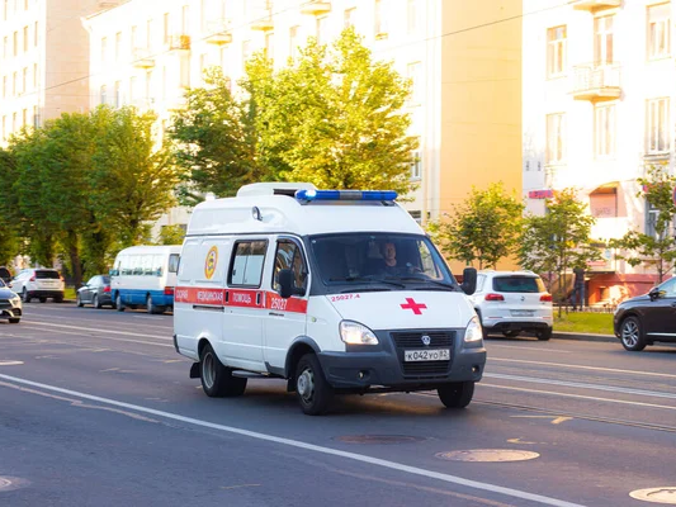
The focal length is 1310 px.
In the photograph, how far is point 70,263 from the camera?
77.3 m

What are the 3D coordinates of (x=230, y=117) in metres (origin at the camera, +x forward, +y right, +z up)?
(53.44, -4.40, 5.56)

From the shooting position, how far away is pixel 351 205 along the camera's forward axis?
14.8 m

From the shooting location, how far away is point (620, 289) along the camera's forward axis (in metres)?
45.2

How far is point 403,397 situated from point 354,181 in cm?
3006

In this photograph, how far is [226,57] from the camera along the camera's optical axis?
6953 cm

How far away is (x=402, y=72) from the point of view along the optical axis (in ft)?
181

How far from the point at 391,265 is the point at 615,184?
33.0m

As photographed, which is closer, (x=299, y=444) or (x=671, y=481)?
(x=671, y=481)

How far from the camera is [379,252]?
46.6ft

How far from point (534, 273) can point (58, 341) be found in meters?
12.6

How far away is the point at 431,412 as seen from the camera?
547 inches

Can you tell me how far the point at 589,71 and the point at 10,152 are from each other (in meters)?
44.2

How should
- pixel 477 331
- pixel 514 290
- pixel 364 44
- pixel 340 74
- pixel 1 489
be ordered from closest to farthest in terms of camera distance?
pixel 1 489 < pixel 477 331 < pixel 514 290 < pixel 340 74 < pixel 364 44

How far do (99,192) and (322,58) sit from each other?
68.6ft

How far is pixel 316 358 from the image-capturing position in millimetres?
13468

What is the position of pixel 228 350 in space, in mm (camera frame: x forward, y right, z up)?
(15313, -1274, -1134)

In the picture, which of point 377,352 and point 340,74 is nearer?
point 377,352

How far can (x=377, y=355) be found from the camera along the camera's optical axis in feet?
42.8

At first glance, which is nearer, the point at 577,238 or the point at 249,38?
the point at 577,238

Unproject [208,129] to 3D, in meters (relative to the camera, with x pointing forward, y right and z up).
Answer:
(52.47, -5.18, 4.95)

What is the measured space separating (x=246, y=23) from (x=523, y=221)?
1341 inches

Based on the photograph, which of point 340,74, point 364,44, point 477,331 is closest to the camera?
point 477,331
